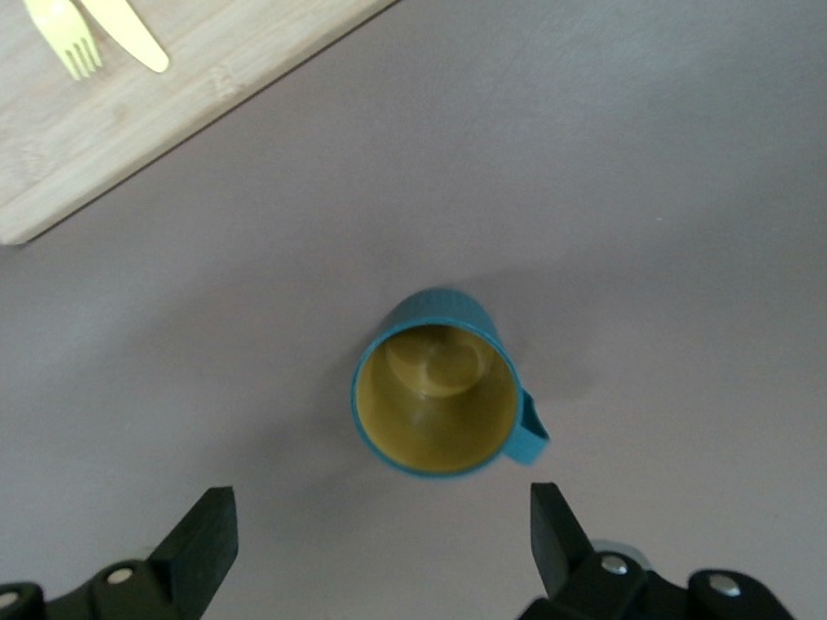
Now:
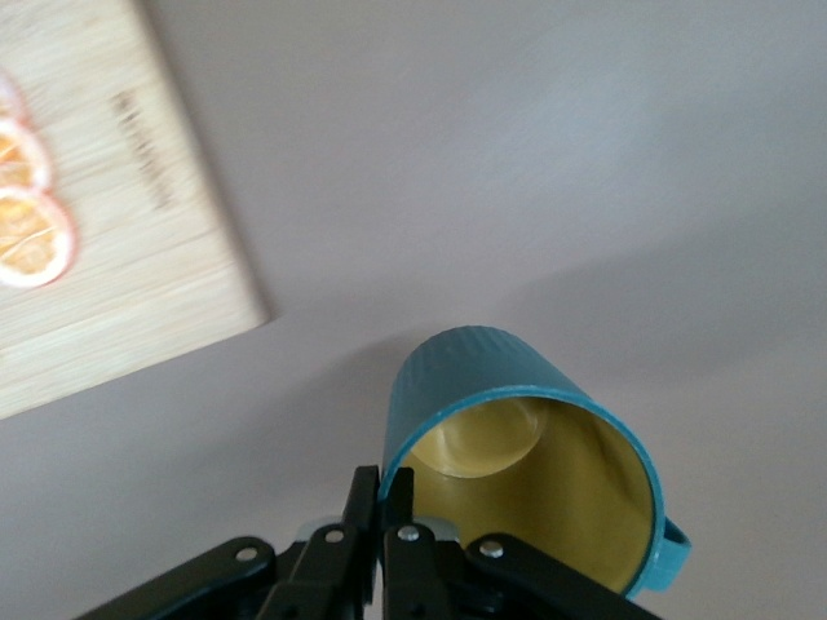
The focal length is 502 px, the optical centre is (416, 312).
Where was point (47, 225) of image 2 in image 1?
out of view
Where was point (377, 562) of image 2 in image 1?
on the gripper
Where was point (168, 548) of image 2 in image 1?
[364, 266]
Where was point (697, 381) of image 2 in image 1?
out of view
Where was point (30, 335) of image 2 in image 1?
[198, 20]
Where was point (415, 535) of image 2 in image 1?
on the gripper
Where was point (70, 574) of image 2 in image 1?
[267, 311]
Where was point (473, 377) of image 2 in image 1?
moved
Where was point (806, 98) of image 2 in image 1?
out of view
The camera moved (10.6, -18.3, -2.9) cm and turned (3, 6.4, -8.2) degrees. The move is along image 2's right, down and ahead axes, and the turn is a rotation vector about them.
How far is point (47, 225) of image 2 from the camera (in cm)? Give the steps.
Same point in image 1: out of view, so can't triangulate
Estimated depth ≈ 29.3 cm
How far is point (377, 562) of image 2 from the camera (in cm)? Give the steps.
Same point in image 1: it moves with the camera, so can't triangulate
Estimated depth ≈ 13.6 cm
